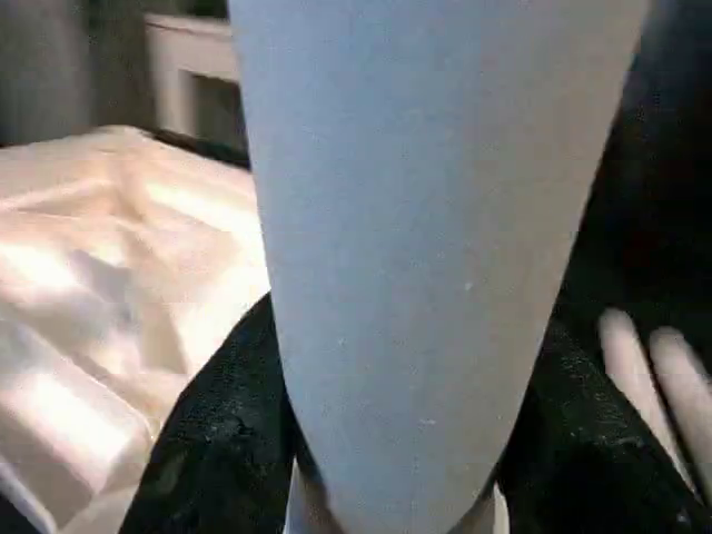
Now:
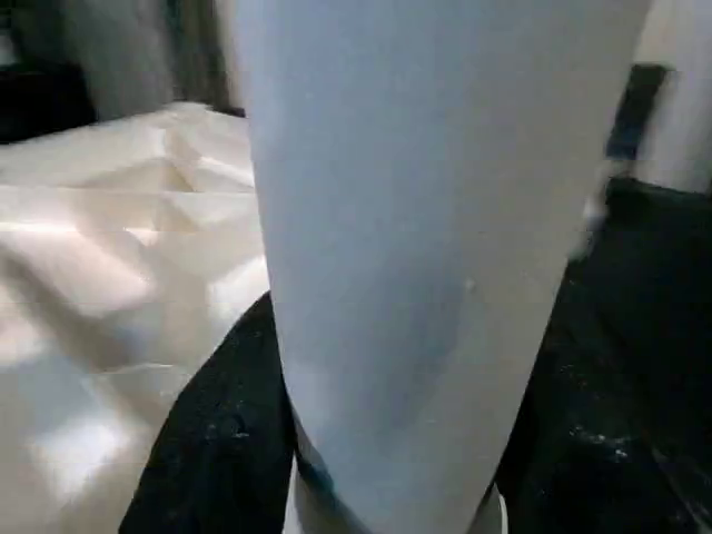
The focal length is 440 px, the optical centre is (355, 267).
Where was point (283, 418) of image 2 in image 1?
on the gripper
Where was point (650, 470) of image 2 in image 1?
on the gripper
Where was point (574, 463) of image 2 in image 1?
on the gripper
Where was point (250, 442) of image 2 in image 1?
on the gripper
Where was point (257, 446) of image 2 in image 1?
on the gripper
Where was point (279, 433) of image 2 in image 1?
on the gripper
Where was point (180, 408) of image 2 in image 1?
on the gripper
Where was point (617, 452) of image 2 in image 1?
on the gripper
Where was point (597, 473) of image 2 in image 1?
on the gripper
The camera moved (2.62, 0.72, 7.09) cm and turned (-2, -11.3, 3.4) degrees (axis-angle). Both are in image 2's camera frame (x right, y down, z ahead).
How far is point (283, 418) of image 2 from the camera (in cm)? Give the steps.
Match in image 1: it moves with the camera, so can't triangulate
Estimated depth ≈ 7.0 cm
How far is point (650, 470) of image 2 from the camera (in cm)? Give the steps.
Match in image 1: it moves with the camera, so can't triangulate
Estimated depth ≈ 5.5 cm
